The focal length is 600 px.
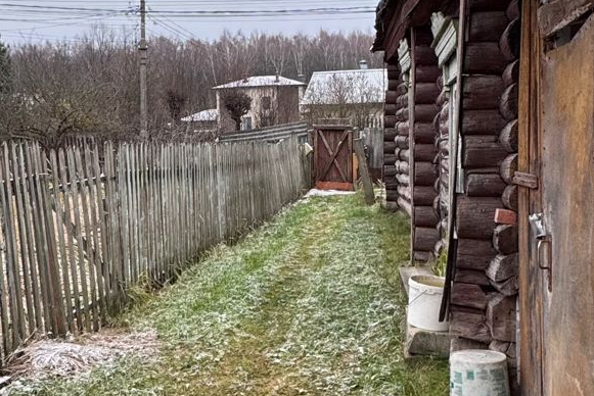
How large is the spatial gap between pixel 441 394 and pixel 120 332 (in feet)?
9.09

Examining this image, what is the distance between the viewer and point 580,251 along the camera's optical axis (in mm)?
2476

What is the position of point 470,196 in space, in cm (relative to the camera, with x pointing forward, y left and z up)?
(387, -111, 1)

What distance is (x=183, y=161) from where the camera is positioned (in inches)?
288

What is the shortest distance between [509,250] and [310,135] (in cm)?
1590

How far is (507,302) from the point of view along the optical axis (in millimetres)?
3720

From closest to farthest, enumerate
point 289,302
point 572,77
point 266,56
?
point 572,77, point 289,302, point 266,56

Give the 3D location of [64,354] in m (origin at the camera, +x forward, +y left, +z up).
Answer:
(4.33, 1.68, -1.13)

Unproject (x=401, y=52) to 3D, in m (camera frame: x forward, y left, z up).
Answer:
(8.78, -1.52, 2.14)

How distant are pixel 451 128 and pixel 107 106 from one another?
476 inches

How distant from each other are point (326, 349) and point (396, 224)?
5.33m

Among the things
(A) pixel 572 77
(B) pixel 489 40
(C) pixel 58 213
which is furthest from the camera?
(C) pixel 58 213

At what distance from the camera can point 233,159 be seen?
9.34m

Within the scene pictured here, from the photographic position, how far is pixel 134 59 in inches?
964

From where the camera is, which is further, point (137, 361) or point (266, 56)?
point (266, 56)

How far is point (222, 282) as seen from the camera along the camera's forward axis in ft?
21.5

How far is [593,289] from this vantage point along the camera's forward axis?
234cm

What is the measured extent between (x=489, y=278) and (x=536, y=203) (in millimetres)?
770

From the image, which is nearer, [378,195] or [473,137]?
[473,137]

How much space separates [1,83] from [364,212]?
970 centimetres

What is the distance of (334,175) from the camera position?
17.5m

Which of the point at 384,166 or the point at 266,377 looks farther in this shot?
the point at 384,166

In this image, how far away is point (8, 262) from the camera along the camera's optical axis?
4.20 m
